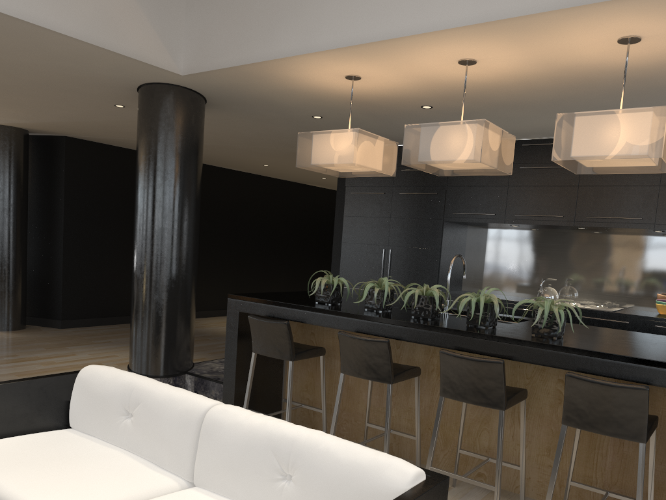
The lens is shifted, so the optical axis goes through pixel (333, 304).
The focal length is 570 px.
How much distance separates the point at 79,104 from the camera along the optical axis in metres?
5.91

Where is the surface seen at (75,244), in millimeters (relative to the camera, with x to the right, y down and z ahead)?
(-3747, -880, 8343)

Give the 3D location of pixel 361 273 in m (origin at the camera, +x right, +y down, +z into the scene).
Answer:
(0.36, -0.41, 7.32)

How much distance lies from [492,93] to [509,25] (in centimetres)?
136

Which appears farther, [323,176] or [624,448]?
[323,176]

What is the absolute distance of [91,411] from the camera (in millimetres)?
2786

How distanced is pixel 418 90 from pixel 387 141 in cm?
59

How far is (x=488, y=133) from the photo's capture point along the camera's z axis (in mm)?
3463

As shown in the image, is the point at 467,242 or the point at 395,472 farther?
the point at 467,242

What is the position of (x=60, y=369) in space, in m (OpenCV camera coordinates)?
(-2.84, 0.67, 5.98)

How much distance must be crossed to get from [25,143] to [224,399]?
18.3 feet

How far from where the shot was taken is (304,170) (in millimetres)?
9989

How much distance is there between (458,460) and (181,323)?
2.79m

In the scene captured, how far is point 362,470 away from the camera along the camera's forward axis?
1.91 meters

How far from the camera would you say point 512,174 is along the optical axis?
20.1ft

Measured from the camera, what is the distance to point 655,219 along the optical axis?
5.35 m

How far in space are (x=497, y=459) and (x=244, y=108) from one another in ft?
13.4

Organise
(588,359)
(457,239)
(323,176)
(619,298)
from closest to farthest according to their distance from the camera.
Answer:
1. (588,359)
2. (619,298)
3. (457,239)
4. (323,176)

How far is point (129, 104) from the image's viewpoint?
574 centimetres

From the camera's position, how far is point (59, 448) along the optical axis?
8.42ft

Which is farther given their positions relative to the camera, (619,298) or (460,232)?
(460,232)

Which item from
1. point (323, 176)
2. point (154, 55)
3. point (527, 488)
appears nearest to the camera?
point (527, 488)

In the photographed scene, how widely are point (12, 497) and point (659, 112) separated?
334 centimetres
